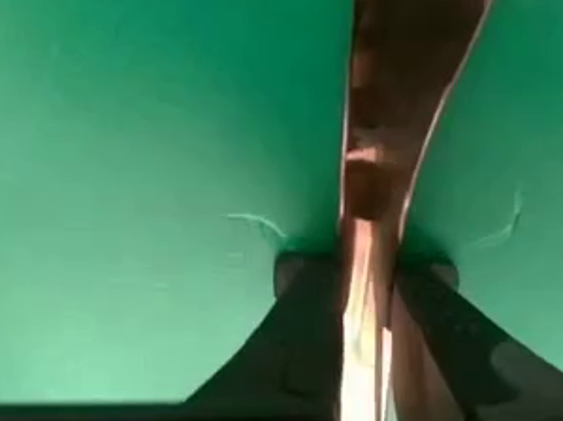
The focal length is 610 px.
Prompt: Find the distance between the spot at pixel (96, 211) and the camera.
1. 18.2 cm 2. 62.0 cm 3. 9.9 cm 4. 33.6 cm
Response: 3

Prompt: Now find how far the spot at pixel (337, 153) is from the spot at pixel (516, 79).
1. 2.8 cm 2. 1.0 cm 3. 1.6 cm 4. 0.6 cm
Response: 1

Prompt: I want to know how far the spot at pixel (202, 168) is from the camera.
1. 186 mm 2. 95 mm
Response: 2

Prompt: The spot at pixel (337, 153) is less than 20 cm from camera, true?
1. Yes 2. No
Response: 1

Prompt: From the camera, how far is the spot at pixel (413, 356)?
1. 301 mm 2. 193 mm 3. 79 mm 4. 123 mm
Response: 3

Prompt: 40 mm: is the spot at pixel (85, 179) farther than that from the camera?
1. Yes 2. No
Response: 1

